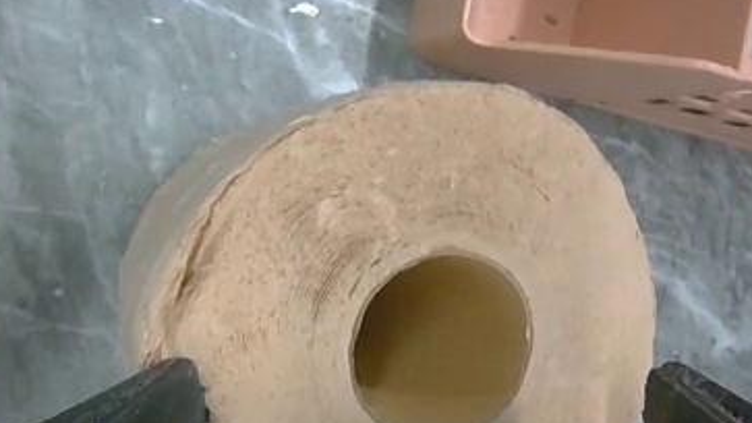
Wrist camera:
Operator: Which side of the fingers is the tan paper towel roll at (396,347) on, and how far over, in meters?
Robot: Left by 0.010 meters.
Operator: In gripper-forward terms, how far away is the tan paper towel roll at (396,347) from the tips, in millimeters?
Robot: 27 millimeters.
